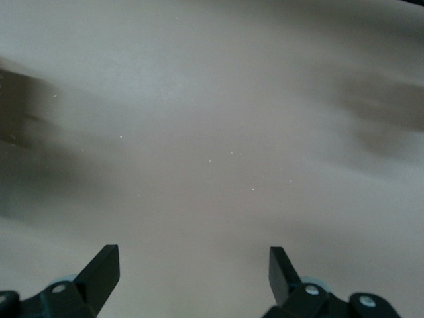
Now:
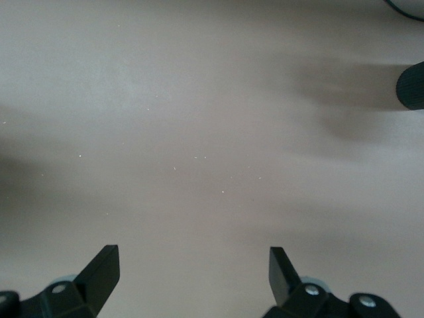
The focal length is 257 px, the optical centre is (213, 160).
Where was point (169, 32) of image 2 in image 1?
[224, 30]
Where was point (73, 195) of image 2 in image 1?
[109, 173]
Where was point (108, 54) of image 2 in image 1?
[162, 43]
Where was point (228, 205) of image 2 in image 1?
[256, 203]
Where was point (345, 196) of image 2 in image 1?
[371, 209]
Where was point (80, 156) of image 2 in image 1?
[121, 136]
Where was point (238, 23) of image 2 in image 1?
[291, 30]
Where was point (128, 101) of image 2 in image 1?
[175, 90]
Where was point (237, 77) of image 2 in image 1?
[283, 82]
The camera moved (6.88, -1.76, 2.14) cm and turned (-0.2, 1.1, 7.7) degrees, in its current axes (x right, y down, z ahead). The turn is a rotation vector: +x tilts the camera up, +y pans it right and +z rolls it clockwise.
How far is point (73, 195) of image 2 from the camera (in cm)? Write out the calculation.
In image 1: (109, 173)
Lens distortion: small
Corrected for the turn = (109, 173) rotated by (0.2, -1.1, -7.7) degrees = (106, 186)
Parallax in x = 106 - 73 = 33 px
Pixels from centre = 106 - 213 = -107 px
Depth = (focal length * move right - pixels from centre * move ahead) / parallax = (257 * 6.88 - (-107) * 2.14) / 33 = (1768.16 - (-228.98)) / 33 = 1997.14 / 33 = 60.5 cm
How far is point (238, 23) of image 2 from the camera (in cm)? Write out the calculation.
In image 1: (291, 30)
Lens distortion: small
Corrected for the turn = (291, 30) rotated by (0.2, -1.1, -7.7) degrees = (268, 21)
Parallax in x = 268 - 238 = 30 px
Pixels from centre = 268 - 213 = 55 px
Depth = (focal length * move right - pixels from centre * move ahead) / parallax = (257 * 6.88 - 55 * 2.14) / 30 = (1768.16 - 117.7) / 30 = 1650.46 / 30 = 55.0 cm
